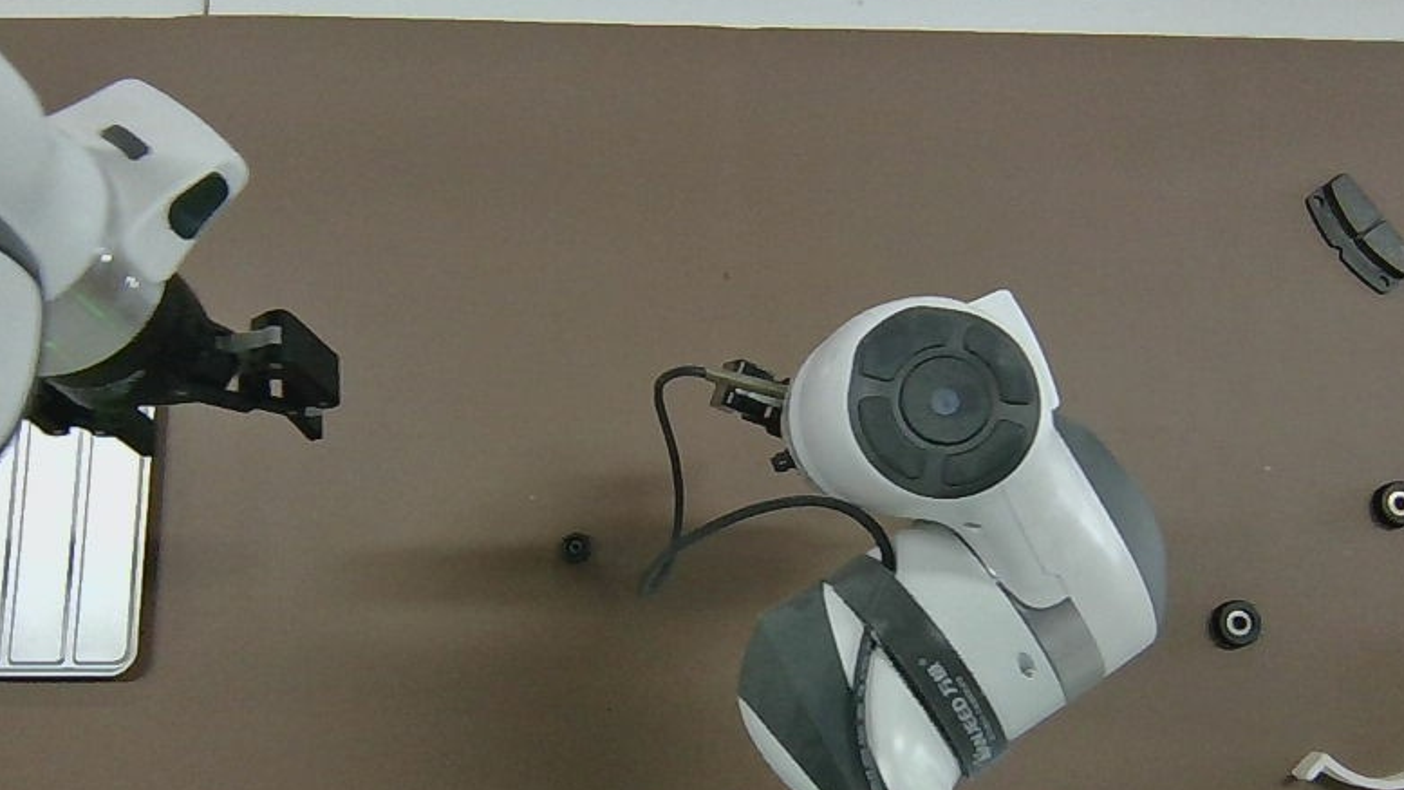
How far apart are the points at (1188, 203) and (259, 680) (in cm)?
75.3
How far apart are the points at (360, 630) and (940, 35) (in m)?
0.611
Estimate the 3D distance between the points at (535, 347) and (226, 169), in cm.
38.3
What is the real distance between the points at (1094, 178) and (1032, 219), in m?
0.056
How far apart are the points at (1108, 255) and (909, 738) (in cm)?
55.0
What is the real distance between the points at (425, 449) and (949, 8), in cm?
51.3
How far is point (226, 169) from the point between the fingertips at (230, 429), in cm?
20.2
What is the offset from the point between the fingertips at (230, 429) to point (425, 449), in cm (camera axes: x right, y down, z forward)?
5.9, 0.1, 20.2
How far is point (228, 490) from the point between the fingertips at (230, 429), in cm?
21.4
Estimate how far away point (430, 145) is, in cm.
91.6
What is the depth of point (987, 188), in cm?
91.9
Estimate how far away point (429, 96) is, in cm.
92.1
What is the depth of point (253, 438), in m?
0.883
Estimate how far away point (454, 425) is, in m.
0.886
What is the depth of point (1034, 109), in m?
0.925
